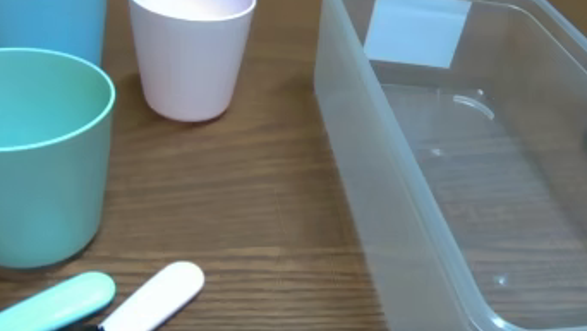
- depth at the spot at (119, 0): 51.2cm
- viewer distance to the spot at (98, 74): 27.2cm
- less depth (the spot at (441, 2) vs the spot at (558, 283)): the spot at (558, 283)
